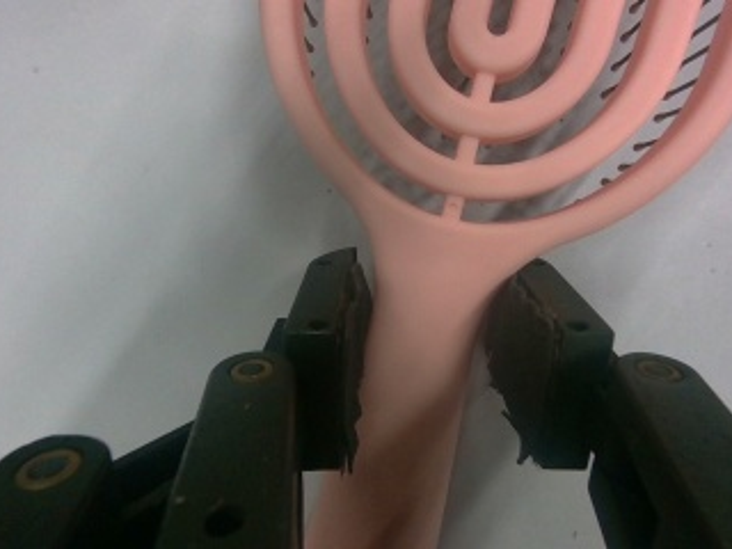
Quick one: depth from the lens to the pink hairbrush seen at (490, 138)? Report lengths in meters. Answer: 0.071 meters
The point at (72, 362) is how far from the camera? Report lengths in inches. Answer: 5.0 inches
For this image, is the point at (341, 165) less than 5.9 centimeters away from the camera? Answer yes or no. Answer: no
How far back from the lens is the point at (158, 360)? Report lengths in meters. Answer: 0.123 meters
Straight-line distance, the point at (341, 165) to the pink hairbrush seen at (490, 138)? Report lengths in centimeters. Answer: 2.2 centimeters
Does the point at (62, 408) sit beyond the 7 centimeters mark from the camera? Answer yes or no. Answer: yes
